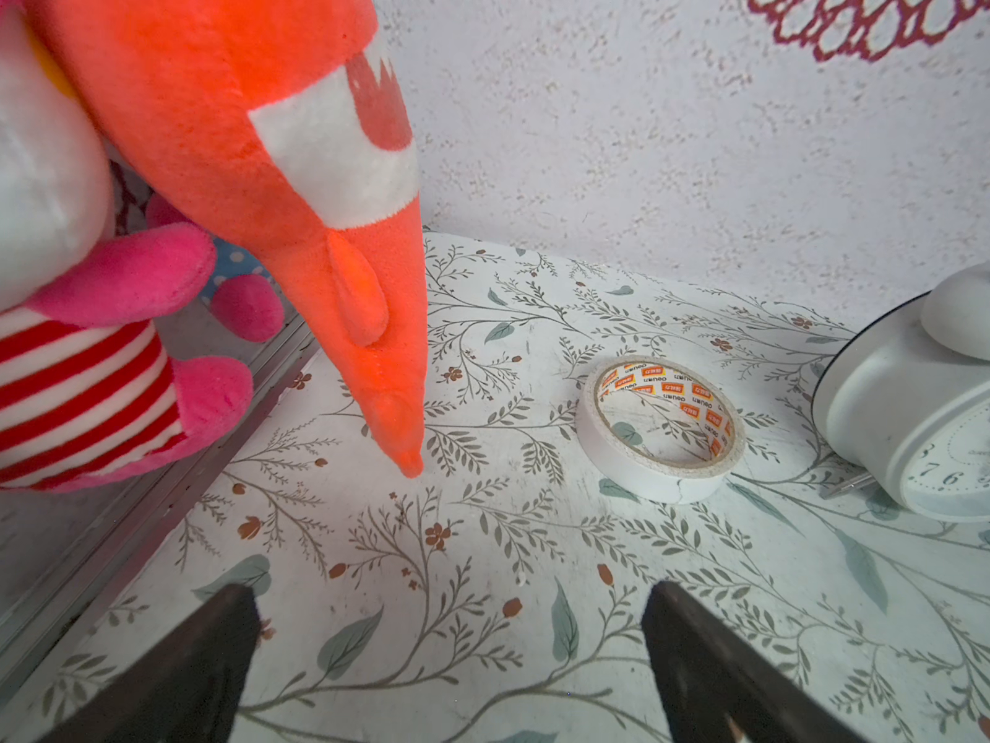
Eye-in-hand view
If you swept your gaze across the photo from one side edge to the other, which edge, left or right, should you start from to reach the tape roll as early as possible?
right
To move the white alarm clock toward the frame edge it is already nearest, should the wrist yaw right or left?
left
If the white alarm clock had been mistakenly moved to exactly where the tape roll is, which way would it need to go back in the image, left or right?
right
